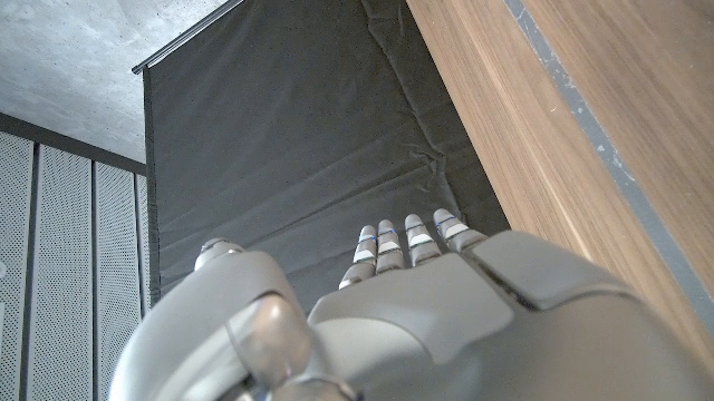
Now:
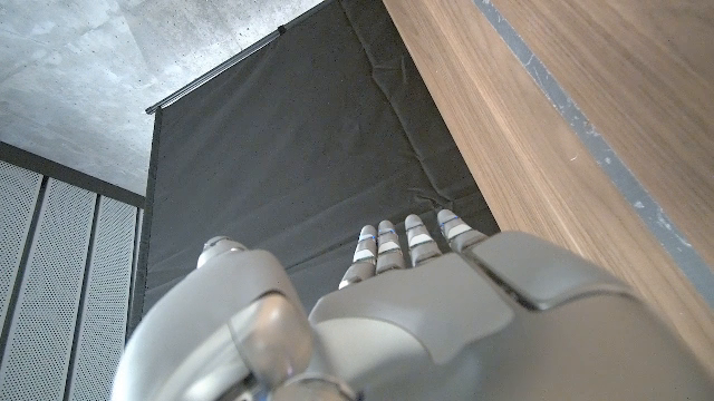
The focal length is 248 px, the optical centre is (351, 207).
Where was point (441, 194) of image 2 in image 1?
[435, 149]
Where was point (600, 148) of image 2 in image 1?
[575, 99]
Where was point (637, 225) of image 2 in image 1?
[598, 166]
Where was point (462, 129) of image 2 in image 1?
[457, 84]
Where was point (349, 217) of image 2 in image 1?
[349, 173]
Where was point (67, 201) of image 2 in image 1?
[62, 167]
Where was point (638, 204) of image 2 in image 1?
[600, 147]
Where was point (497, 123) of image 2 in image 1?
[489, 76]
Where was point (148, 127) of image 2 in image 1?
[136, 88]
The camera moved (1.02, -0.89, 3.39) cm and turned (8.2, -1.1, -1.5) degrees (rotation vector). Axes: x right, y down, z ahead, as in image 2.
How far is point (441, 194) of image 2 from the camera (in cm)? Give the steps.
In image 1: (435, 149)
Lens distortion: small
Without the rotation = (435, 149) rotated by (-8.2, 1.1, 1.5) degrees = (439, 187)
Parallax in y = 187 - 194 = -7 px, too small to triangulate
Estimated depth ≈ 50.2 cm
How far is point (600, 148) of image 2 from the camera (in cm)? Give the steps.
In image 1: (575, 99)
Lens distortion: small, but non-square pixels can throw off triangulation
Estimated depth ≈ 20.6 cm
